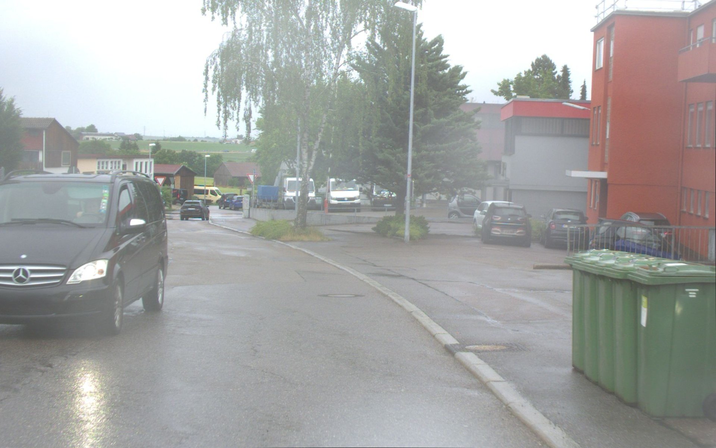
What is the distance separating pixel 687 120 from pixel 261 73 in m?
17.7

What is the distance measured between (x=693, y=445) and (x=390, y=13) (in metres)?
41.8

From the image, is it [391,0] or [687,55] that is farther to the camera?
[687,55]

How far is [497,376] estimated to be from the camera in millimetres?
11072

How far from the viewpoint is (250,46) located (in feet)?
157

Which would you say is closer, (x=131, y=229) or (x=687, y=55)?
(x=131, y=229)

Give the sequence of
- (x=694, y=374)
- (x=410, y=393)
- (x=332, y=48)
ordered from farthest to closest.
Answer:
(x=332, y=48) → (x=410, y=393) → (x=694, y=374)

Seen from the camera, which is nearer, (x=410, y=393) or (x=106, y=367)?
(x=410, y=393)

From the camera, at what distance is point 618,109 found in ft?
182

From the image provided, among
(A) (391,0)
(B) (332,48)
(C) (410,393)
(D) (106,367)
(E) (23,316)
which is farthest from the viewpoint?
(B) (332,48)

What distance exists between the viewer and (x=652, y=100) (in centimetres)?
5246

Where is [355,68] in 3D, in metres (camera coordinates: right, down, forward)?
(-0.01, -5.52, 46.95)

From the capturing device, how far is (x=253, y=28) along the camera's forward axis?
4818 centimetres

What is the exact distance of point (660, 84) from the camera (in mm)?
52393

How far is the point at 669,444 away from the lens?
834 centimetres

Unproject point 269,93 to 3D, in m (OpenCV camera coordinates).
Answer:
(-3.15, -4.59, 47.00)

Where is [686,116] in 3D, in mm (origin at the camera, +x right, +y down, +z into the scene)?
(13588, -4180, 52410)

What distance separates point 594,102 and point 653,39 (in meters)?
12.9

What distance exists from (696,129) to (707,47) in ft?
35.1

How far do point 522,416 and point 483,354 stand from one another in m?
3.38

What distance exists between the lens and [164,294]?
18006 mm

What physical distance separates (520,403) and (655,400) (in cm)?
125

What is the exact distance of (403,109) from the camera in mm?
50154
